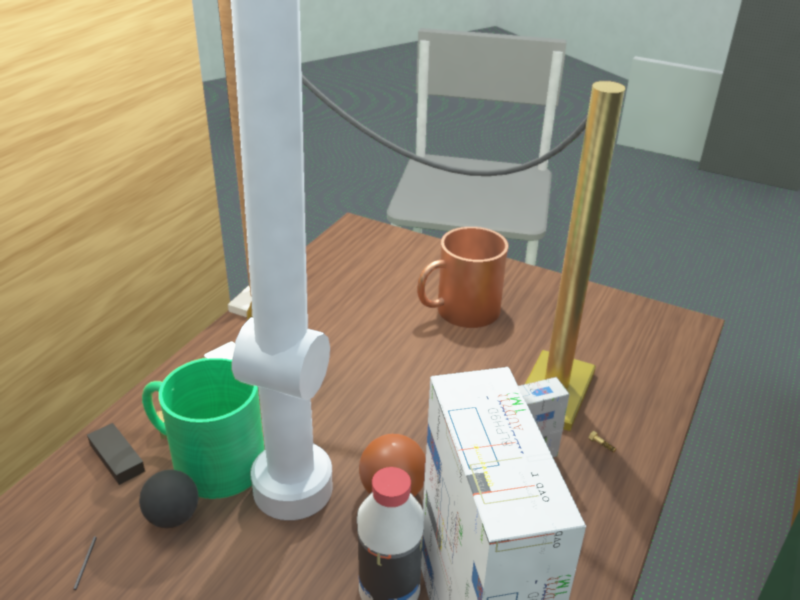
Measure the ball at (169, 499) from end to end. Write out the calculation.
Physical size ≈ 5.1 cm
Endpoints: (139, 499), (197, 499)
Size in the image = 197 - 139 = 58 px
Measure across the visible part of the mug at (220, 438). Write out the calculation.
Physical size ≈ 13.6 cm
Endpoints: (184, 365), (246, 488)
Size in the image = √((246 - 184)² + (488 - 365)²) = 138 px
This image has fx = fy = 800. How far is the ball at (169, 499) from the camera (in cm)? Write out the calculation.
Distance = focal length · physical size / size in the image = 800 · 5.1 / 58 = 70.3 cm
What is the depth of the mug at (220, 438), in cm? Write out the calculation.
Distance = focal length · physical size / size in the image = 800 · 13.6 / 138 = 78.8 cm
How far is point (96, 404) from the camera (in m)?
1.270
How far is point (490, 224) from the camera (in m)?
2.153
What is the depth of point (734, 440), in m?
2.147
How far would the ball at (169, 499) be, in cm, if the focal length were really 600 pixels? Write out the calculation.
Distance = focal length · physical size / size in the image = 600 · 5.1 / 58 = 52.8 cm
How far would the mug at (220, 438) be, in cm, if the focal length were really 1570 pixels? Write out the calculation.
Distance = focal length · physical size / size in the image = 1570 · 13.6 / 138 = 154.7 cm
